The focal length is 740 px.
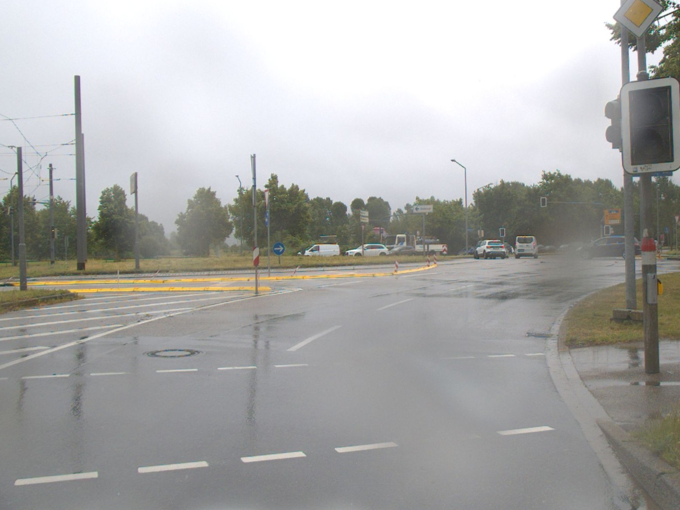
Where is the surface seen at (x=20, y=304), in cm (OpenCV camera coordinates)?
(-693, 102, 1663)

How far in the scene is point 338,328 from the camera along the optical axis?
42.3 feet

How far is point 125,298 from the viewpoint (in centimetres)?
1940

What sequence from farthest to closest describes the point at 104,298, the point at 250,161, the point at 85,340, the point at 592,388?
the point at 250,161 → the point at 104,298 → the point at 85,340 → the point at 592,388

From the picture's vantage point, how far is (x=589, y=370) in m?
8.57

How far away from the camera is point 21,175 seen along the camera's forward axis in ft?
62.4

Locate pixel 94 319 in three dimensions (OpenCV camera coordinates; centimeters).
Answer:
(-465, 116, 1444)

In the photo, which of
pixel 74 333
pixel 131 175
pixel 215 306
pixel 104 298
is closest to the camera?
pixel 74 333

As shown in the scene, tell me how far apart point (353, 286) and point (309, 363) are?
14.2 m

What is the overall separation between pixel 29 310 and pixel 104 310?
1.55 meters

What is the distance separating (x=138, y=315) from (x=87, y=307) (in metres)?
2.37

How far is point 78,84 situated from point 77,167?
12.1 feet

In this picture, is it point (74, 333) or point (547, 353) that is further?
point (74, 333)

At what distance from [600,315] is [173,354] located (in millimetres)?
7753

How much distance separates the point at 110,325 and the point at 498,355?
7151 mm

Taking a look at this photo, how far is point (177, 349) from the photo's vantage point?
10.4 metres

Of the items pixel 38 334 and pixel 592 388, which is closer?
pixel 592 388

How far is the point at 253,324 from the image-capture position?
20.9m

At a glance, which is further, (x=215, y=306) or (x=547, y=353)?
(x=215, y=306)

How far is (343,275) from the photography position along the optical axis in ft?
93.9

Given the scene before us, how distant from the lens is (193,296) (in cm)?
2028

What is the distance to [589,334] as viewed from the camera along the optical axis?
1138 centimetres

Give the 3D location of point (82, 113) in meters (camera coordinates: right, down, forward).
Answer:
(-11.91, -6.24, 35.08)
